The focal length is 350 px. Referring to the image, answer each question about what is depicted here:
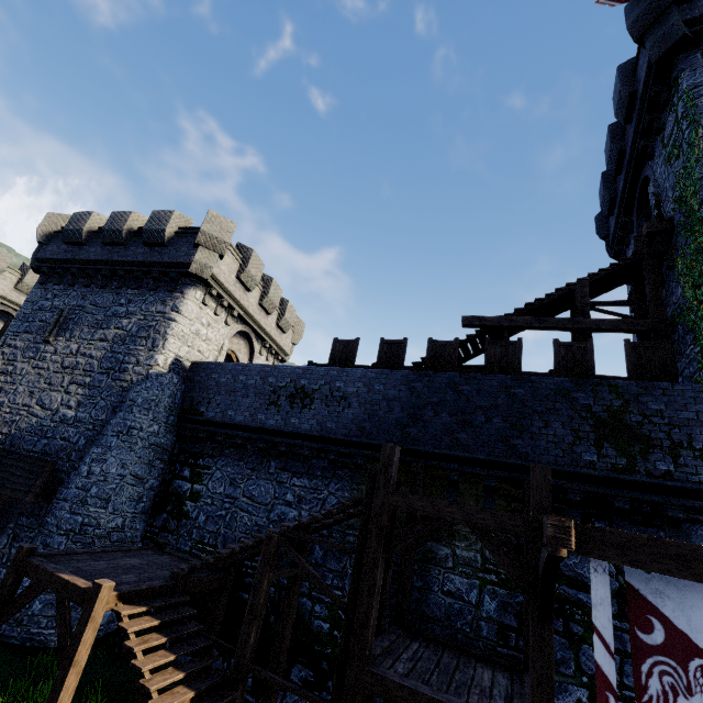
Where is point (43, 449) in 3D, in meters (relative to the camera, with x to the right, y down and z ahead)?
(-12.24, 3.90, 13.96)

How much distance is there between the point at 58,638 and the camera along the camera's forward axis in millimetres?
7004

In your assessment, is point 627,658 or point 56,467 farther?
point 56,467

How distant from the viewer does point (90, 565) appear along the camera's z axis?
8.73 meters

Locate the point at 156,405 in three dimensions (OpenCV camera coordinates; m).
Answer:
(-7.71, 2.15, 13.90)

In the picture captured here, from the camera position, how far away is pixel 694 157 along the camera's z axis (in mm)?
9328

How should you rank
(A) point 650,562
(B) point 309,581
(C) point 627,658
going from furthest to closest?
1. (B) point 309,581
2. (C) point 627,658
3. (A) point 650,562

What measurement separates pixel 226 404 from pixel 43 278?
12.9 metres

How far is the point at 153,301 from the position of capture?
16.0 metres

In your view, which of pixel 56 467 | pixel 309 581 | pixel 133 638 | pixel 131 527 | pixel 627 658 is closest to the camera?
pixel 133 638

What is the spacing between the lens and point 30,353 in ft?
53.5

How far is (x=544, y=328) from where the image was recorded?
1216cm

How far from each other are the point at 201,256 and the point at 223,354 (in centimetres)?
495

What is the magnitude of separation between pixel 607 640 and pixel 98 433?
16091 millimetres

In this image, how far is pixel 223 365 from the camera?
50.1ft

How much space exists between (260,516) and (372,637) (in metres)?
6.56

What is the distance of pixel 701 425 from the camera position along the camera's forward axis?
8.46 meters

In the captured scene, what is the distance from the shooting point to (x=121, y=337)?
1550 cm

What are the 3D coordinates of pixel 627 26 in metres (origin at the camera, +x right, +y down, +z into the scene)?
(9.26, -10.88, 11.78)

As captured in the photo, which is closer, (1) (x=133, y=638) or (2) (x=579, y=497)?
(1) (x=133, y=638)

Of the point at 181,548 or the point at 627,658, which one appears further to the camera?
the point at 181,548

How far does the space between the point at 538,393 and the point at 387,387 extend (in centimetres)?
456

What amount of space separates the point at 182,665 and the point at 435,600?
6.11 metres
